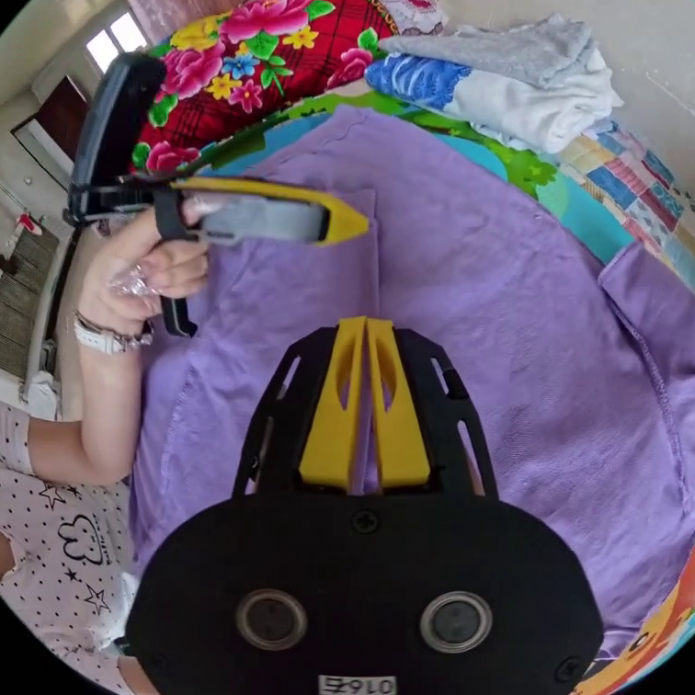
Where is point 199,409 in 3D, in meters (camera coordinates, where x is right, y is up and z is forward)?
(-0.144, -0.062, 0.228)

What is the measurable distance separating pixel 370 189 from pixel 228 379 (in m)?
0.258

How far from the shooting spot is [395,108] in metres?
0.343

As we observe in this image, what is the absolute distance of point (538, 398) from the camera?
0.166 m

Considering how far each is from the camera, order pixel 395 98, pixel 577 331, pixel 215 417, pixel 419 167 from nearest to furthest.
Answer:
pixel 577 331 < pixel 215 417 < pixel 419 167 < pixel 395 98

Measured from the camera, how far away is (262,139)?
397mm

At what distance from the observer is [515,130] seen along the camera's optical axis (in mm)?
209

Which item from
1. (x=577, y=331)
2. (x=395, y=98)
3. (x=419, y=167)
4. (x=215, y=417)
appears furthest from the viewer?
(x=395, y=98)

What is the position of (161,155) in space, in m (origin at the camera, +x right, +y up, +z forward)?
(-0.424, 0.405, 0.386)

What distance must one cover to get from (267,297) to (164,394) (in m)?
0.171

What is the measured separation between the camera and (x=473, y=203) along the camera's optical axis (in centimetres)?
23.6

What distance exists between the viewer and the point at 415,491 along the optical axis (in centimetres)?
6.0

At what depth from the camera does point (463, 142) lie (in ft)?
0.921

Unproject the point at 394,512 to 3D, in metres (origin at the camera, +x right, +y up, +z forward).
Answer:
(0.010, -0.036, 0.049)

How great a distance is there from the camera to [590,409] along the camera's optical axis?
0.456 ft

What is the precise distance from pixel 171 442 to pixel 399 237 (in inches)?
12.69

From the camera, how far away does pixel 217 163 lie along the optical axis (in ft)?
1.330

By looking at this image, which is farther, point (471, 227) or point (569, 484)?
point (471, 227)

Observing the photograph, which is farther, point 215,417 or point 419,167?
point 419,167

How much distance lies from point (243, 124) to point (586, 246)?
672 mm

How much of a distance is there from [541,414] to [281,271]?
0.875 ft

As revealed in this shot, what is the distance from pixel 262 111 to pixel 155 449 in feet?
2.151

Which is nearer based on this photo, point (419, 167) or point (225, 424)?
point (225, 424)
